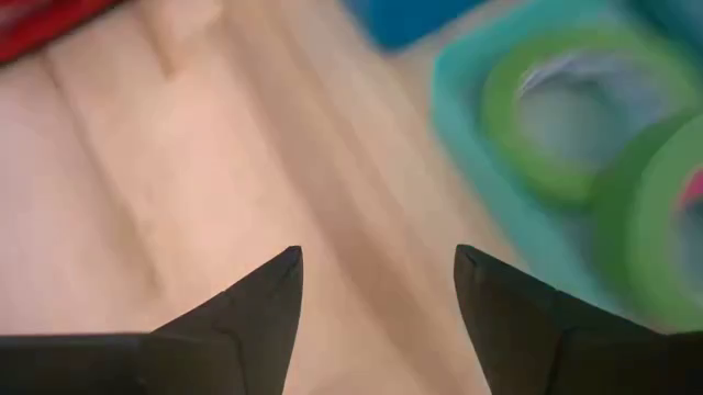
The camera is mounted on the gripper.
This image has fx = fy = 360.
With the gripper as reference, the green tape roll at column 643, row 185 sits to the right.
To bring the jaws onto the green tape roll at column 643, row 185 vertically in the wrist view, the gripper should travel 0.3 cm up.
